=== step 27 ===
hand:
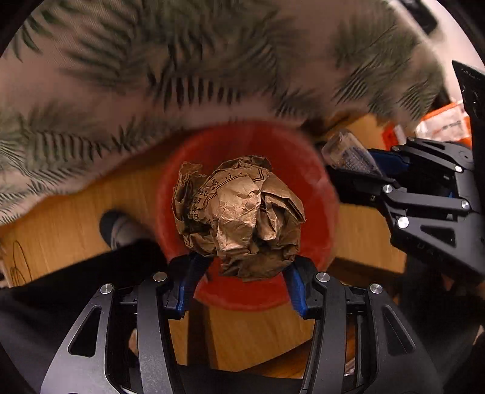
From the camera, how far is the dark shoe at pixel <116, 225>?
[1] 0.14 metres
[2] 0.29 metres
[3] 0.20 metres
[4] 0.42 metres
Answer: [4] 0.42 metres
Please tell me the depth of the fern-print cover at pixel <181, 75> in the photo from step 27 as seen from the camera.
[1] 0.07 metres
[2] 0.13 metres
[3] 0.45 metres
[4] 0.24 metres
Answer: [2] 0.13 metres
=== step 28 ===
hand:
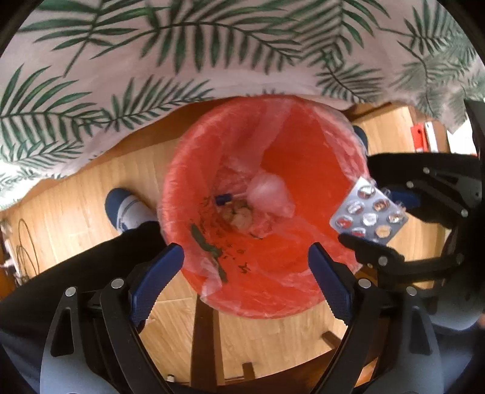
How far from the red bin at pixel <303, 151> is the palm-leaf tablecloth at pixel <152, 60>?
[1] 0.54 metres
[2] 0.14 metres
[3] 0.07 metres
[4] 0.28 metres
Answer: [4] 0.28 metres
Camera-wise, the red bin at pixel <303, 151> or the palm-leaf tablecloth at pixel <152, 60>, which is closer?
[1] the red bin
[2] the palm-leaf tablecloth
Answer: [2] the palm-leaf tablecloth
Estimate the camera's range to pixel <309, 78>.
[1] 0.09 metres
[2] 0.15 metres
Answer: [2] 0.15 metres
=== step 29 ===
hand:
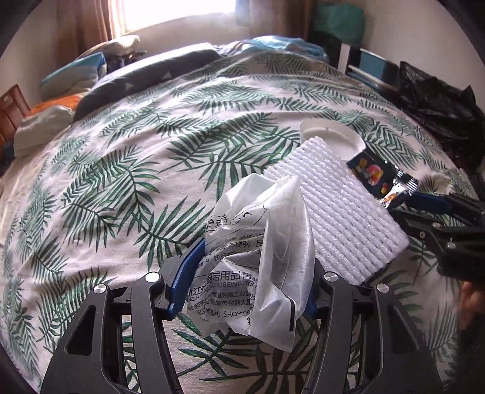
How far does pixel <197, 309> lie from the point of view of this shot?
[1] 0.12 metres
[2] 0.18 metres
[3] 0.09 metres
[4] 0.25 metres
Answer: [3] 0.09 metres
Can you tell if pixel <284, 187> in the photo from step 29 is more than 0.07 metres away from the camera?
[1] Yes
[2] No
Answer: [1] Yes
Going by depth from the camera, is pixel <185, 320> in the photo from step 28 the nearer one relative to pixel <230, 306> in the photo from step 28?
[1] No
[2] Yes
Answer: [1] No
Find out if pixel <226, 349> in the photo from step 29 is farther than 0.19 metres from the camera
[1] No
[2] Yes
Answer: [1] No
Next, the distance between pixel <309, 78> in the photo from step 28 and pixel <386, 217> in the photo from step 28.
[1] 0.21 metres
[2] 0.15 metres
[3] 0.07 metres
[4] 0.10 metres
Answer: [2] 0.15 metres
